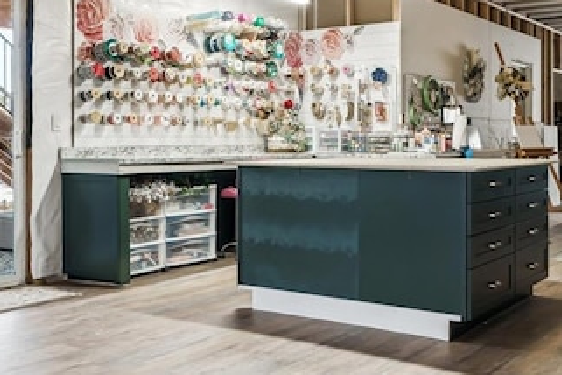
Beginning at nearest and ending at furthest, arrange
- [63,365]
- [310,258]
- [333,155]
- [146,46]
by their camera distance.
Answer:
1. [63,365]
2. [310,258]
3. [146,46]
4. [333,155]

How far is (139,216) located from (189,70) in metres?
1.55

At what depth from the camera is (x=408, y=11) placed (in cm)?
733

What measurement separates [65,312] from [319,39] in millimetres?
4345

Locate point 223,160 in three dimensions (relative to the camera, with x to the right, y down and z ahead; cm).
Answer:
(-47, -23, 581)

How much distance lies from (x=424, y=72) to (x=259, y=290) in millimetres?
4129

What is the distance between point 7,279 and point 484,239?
3.22 m

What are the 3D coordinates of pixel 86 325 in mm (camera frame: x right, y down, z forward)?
(-1072, 752, 3981)

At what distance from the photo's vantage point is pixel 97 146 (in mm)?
5479

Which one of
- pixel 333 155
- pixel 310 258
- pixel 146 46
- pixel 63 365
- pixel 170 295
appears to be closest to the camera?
pixel 63 365

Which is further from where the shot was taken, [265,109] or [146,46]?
[265,109]

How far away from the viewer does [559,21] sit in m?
11.1

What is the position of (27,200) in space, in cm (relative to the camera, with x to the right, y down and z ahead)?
(-180, 9, 505)

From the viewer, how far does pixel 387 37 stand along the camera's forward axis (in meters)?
7.16

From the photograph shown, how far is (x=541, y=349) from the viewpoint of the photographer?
3.49m

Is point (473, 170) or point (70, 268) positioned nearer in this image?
point (473, 170)

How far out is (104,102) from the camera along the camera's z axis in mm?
5519

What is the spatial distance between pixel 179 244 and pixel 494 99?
17.8 feet

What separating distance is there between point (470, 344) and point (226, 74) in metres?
3.83

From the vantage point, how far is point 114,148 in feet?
18.4

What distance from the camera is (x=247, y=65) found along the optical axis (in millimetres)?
6779

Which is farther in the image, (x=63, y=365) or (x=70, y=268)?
(x=70, y=268)

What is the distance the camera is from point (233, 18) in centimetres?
654
